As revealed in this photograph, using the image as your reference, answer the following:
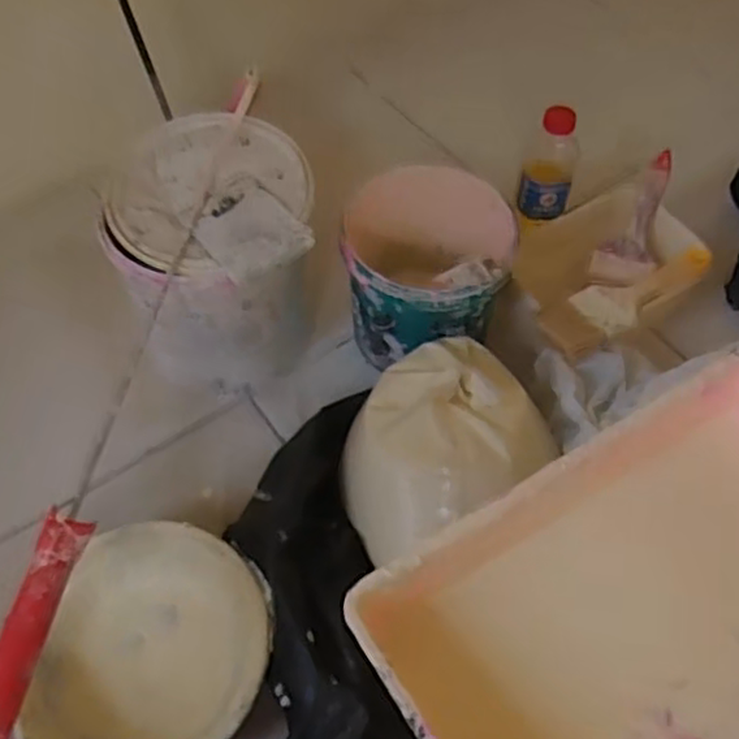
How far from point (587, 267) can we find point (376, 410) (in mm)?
339

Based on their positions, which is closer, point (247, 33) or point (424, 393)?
point (424, 393)

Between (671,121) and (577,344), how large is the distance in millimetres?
641

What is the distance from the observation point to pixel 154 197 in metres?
0.688

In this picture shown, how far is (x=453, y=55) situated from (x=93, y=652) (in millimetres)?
1003

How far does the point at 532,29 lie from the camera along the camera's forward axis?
121.9cm

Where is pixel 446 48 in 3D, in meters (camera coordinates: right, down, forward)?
(0.122, -0.505, 1.224)

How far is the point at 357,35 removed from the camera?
1.173 meters

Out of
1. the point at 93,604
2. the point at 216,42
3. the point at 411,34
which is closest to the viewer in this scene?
the point at 93,604

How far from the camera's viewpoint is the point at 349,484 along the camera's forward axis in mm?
709

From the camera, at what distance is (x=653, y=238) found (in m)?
0.862

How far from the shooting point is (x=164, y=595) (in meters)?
0.683

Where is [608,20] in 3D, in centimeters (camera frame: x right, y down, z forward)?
(37.1, -54.3, 120.9)

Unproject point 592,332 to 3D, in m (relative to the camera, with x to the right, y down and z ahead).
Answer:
(0.209, -0.035, 0.729)

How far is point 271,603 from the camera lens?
2.052ft

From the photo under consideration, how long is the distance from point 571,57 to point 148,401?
0.878 meters

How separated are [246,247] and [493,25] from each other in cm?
77.9

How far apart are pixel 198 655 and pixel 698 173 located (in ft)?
3.066

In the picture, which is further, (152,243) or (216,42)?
(216,42)

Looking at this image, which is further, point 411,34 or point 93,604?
point 411,34

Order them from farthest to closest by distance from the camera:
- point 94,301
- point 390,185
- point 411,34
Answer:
point 411,34, point 94,301, point 390,185

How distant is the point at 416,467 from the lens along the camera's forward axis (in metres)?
0.651

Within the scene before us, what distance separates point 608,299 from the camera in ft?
2.450
